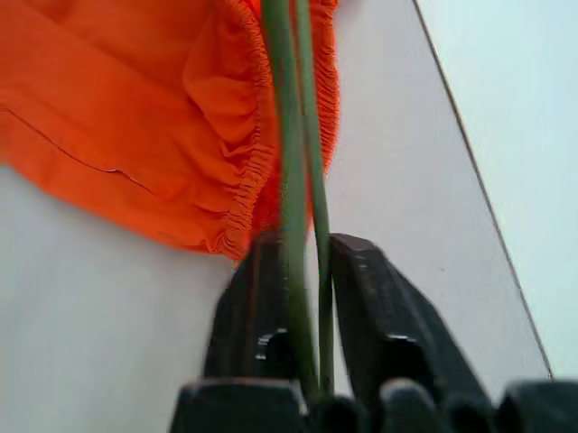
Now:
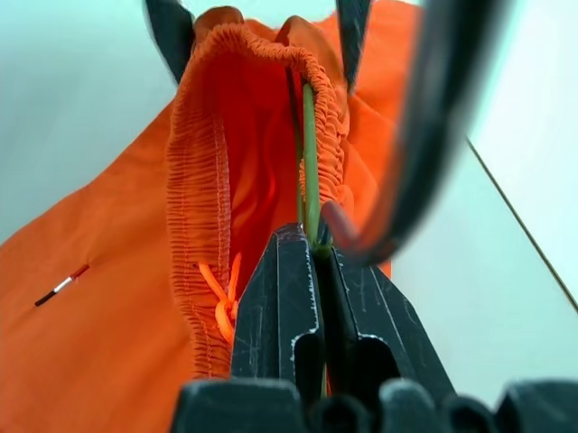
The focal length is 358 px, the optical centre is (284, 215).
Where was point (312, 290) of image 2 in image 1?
on the gripper
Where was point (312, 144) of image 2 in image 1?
moved
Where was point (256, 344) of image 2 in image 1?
on the gripper
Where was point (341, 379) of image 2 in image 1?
on the gripper
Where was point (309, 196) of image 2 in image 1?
moved
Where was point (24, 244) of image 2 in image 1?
out of view
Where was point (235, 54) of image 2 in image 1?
out of view
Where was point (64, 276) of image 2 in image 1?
out of view
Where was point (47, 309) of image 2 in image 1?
out of view
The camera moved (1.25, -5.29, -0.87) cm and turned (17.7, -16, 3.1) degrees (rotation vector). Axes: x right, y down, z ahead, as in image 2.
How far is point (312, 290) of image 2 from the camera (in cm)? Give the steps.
Match in image 1: it moves with the camera, so can't triangulate
Estimated depth ≈ 6.5 cm
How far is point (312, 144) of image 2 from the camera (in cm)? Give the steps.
Match in image 1: it moved, so can't triangulate
Estimated depth ≈ 10.6 cm
